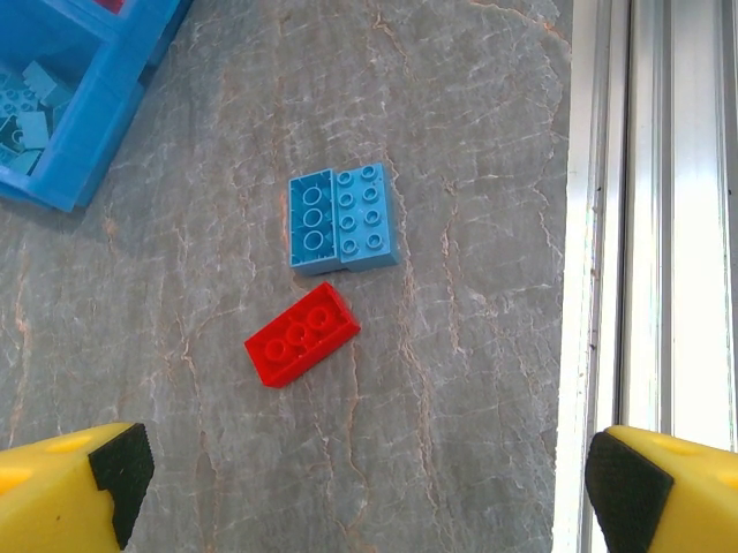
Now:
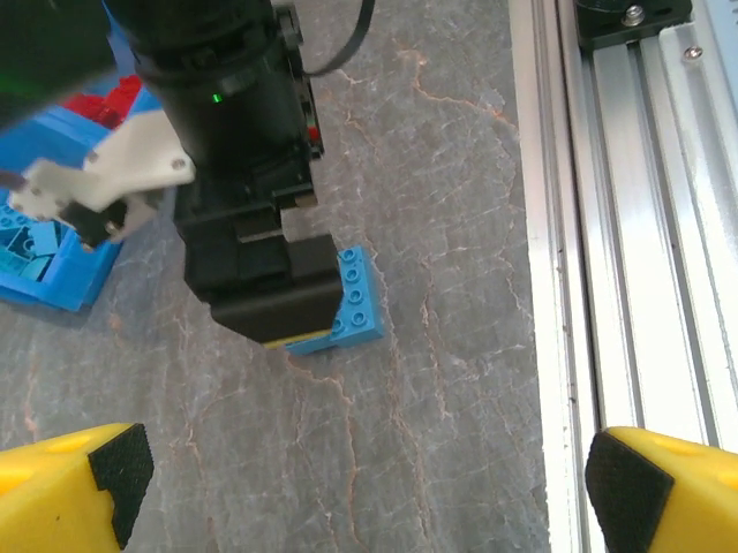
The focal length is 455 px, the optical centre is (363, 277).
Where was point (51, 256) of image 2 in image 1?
[41, 150]
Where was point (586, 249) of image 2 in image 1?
[631, 187]
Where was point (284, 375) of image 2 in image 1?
[288, 295]
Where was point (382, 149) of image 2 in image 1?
[413, 59]
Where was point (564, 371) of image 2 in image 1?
[591, 316]
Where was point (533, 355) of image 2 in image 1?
[559, 296]
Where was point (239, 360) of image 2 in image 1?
[241, 276]
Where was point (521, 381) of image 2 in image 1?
[543, 323]
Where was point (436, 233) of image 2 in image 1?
[466, 157]
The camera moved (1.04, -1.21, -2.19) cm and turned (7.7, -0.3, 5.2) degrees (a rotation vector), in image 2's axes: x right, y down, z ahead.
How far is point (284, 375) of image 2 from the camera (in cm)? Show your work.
In image 1: (288, 295)
Lens distortion: small
Without the rotation = (288, 295) rotated by (-7.7, 0.3, -5.2) degrees = (294, 364)
Parallax in y = 364 − 375 = -11 px
Pixels from centre = 364 − 277 = 87 px
Depth = (focal length × move down − pixels from centre × move ahead) ÷ parallax = (455 × (-1.21) − 87 × (-2.19)) ÷ (-11) = (-550.55 − (-190.53)) ÷ (-11) = -360.02 ÷ (-11) = 32.7 cm
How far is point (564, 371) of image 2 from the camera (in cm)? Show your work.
In image 1: (591, 316)
Lens distortion: small
Without the rotation = (591, 316) rotated by (-7.7, 0.3, -5.2) degrees = (604, 357)
Parallax in x = 604 − 564 = 40 px
Pixels from centre = 604 − 363 = 241 px
Depth = (focal length × move right − pixels from centre × move ahead) ÷ parallax = (455 × 1.04 − 241 × (-2.19)) ÷ 40 = (473.2 − (-527.79)) ÷ 40 = 1000.99 ÷ 40 = 25.0 cm
